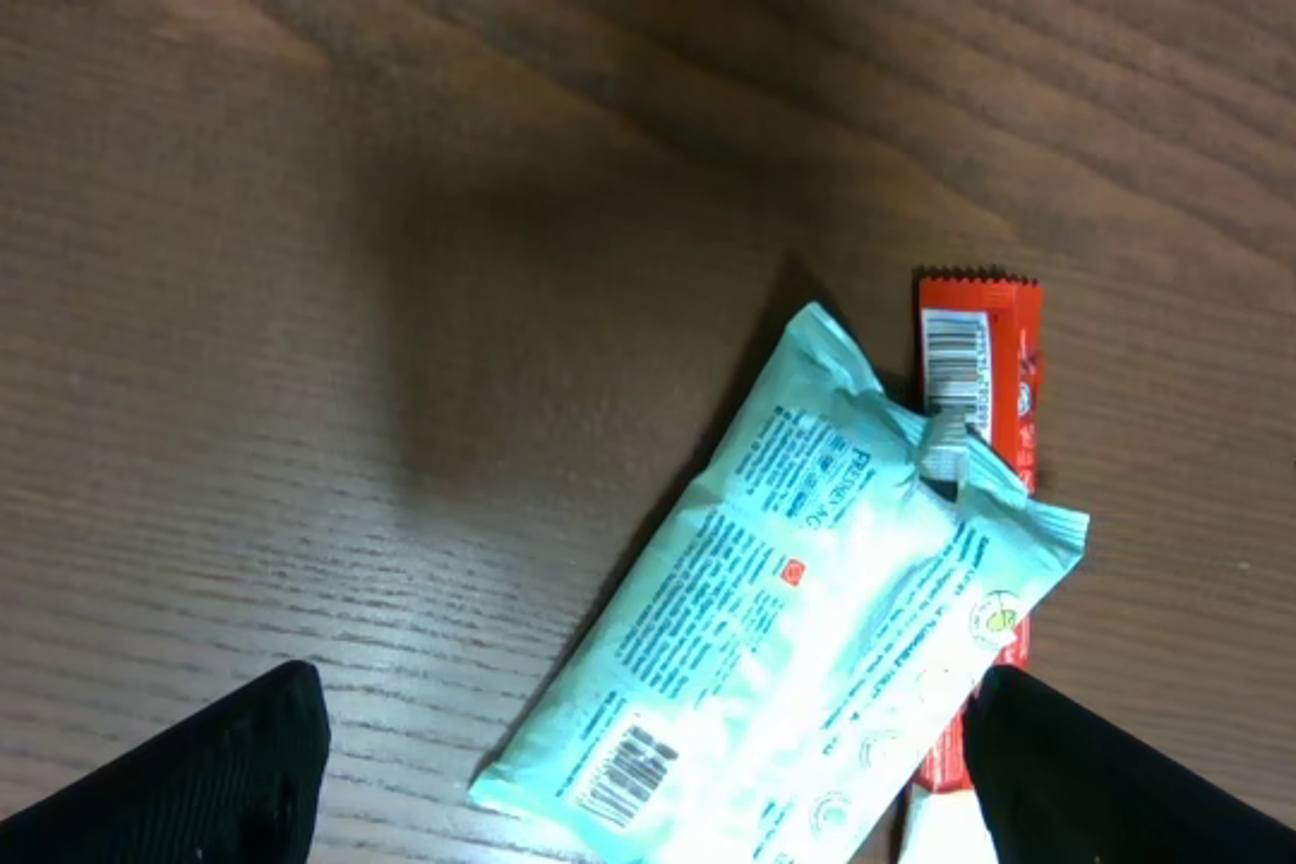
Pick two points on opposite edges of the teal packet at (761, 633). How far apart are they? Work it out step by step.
Actual size ≈ 7.6 cm
Endpoints: (644, 552), (928, 748)
Apparent size = √((928 − 644)² + (748 − 552)²) = 345 px
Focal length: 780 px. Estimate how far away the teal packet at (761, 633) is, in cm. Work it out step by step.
Depth = focal length × actual size ÷ apparent size = 780 × 7.6 ÷ 345 = 17.2 cm
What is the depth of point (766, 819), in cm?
17.3
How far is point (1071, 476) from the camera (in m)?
0.196
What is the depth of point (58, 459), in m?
0.163
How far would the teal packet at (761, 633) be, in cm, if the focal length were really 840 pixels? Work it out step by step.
Depth = focal length × actual size ÷ apparent size = 840 × 7.6 ÷ 345 = 18.5 cm
